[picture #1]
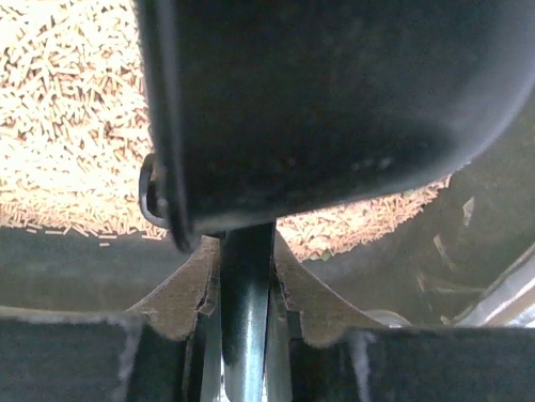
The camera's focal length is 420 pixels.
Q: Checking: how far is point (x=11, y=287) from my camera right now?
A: 210 mm.
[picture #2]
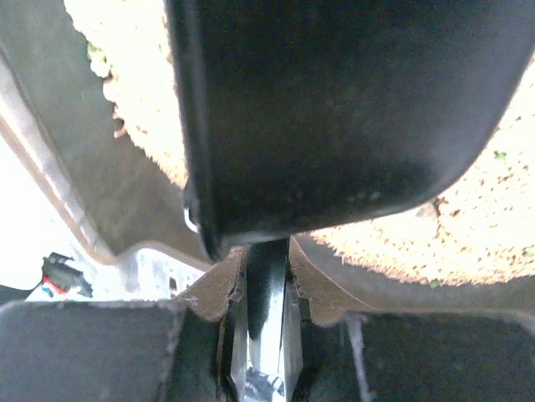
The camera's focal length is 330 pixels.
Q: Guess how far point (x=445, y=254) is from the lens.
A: 177 mm.
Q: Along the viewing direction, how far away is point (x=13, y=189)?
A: 303 mm.
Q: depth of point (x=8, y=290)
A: 409 mm.
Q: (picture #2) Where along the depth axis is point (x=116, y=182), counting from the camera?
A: 173 mm.
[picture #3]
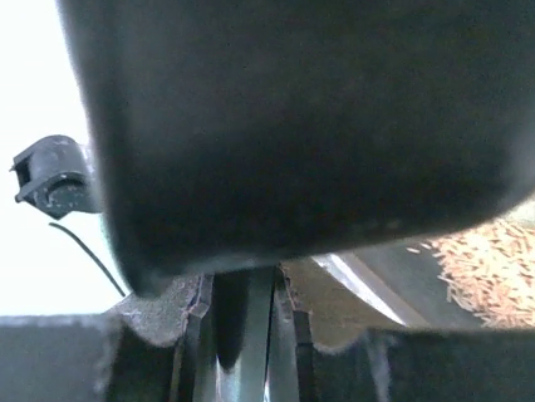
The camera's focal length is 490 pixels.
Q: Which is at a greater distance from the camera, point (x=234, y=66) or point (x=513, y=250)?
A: Point (x=513, y=250).
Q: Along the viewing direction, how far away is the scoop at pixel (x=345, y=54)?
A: 53 mm.
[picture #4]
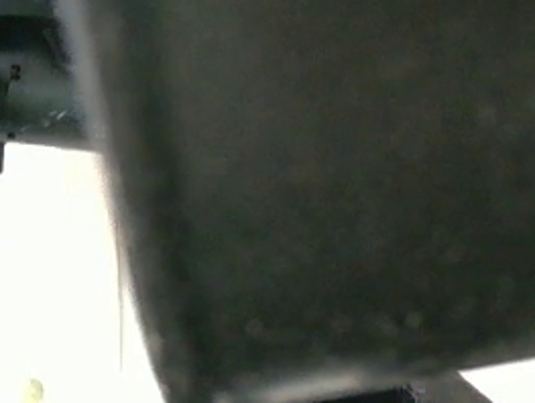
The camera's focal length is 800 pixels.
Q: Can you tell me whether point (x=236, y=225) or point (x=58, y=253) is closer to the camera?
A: Point (x=236, y=225).
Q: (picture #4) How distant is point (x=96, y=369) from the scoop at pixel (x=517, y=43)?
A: 580 mm.
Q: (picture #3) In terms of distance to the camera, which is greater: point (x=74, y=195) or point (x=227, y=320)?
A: Point (x=74, y=195).
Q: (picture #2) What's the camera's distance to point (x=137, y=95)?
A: 149 mm.
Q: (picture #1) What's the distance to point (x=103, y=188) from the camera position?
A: 163 mm.
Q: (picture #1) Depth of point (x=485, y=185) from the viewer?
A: 172 mm.
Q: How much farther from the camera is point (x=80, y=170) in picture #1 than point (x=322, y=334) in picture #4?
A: 96 mm.
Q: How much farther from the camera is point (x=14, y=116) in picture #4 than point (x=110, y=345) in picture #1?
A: 282 mm.
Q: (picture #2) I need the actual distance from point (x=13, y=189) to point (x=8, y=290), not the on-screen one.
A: 187 mm.
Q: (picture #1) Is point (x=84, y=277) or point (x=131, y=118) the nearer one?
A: Point (x=131, y=118).
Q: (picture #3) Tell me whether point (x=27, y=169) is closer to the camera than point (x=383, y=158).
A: No.
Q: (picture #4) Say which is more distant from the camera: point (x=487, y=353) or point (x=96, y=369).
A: Point (x=96, y=369).
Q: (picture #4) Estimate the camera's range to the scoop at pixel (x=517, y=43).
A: 46 mm.
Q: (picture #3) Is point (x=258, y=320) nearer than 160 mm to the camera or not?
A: Yes.
